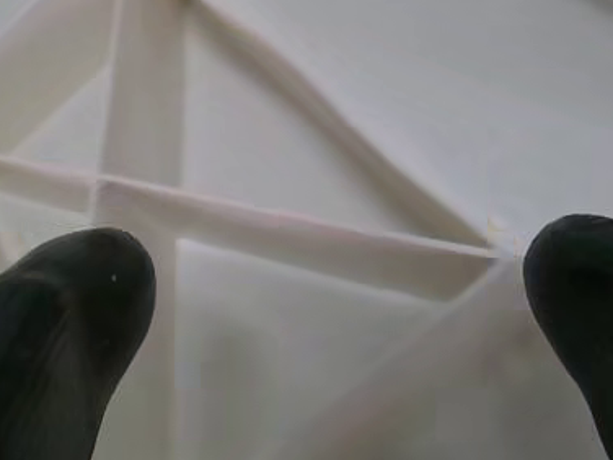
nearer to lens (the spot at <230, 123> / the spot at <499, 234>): The spot at <499, 234>
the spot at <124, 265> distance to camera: 9 centimeters
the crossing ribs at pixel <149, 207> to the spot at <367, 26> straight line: 7 centimeters
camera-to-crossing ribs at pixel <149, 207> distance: 16 centimeters
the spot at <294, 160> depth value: 15 centimeters
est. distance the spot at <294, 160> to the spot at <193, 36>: 6 centimeters
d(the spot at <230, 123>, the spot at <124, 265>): 9 centimeters
